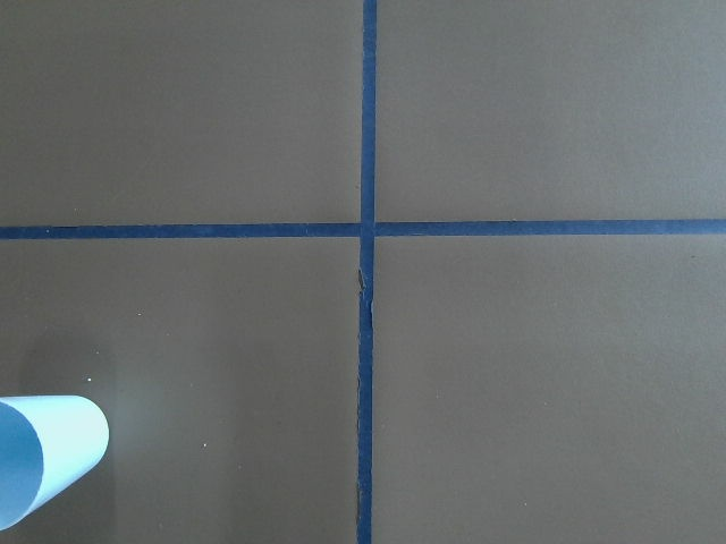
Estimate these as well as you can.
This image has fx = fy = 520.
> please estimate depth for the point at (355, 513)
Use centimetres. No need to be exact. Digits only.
37
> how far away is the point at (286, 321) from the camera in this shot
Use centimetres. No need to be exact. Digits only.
38
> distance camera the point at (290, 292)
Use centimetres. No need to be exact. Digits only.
38
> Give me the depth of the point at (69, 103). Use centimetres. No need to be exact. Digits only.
41
